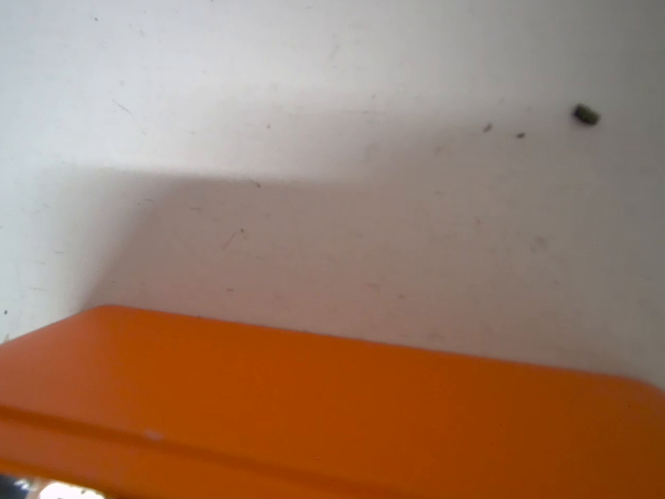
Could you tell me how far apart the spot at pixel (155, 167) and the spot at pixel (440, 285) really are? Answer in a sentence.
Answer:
In the real scene, the spot at pixel (155, 167) and the spot at pixel (440, 285) are separated by 8.3 centimeters, point to point.
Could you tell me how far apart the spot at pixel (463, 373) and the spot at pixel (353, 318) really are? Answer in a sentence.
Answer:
In the real scene, the spot at pixel (463, 373) and the spot at pixel (353, 318) are separated by 2.8 centimeters, point to point.
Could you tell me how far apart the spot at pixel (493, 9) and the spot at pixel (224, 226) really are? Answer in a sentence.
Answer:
In the real scene, the spot at pixel (493, 9) and the spot at pixel (224, 226) are separated by 8.2 centimeters, point to point.
